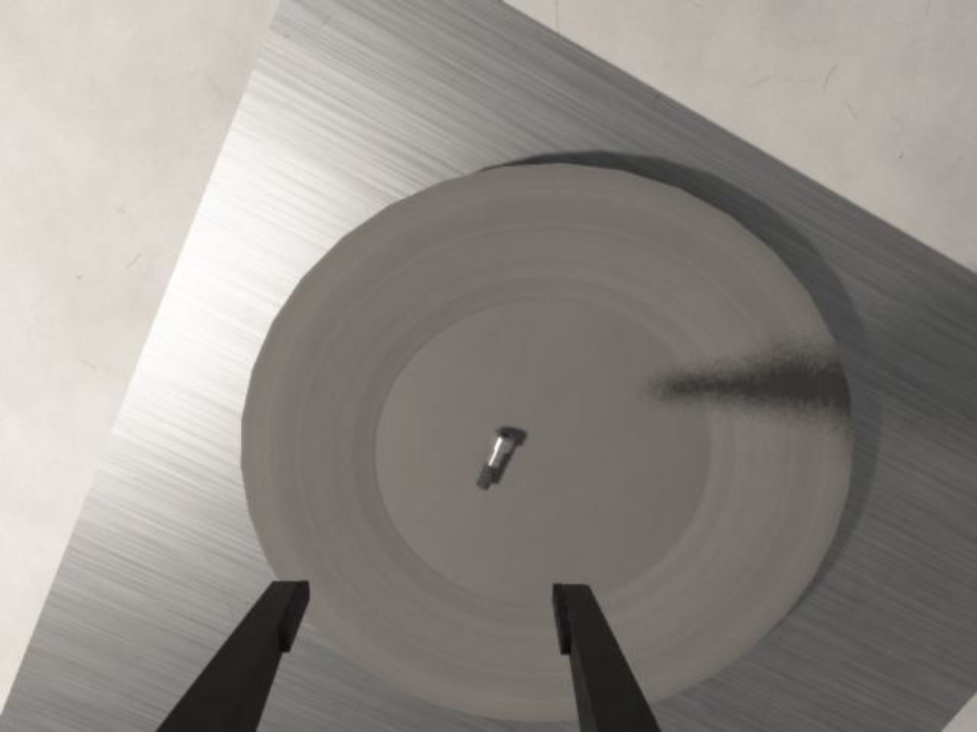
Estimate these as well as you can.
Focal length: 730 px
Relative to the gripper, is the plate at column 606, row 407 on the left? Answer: No.
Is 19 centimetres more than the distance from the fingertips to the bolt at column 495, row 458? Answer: Yes.
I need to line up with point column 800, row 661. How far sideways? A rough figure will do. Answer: Seen from the wrist camera, point column 800, row 661 is offset from the fingertips by 16 centimetres to the right.
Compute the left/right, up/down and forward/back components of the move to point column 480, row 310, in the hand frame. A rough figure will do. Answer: In the tool frame, point column 480, row 310 is offset from the fingertips by 1 centimetre to the right, 4 centimetres up and 12 centimetres forward.
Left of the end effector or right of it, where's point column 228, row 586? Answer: With the gripper as reference, point column 228, row 586 sits to the left.
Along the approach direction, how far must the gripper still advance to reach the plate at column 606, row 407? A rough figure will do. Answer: The gripper's remaining advance to be level with the plate at column 606, row 407 is 12 centimetres.
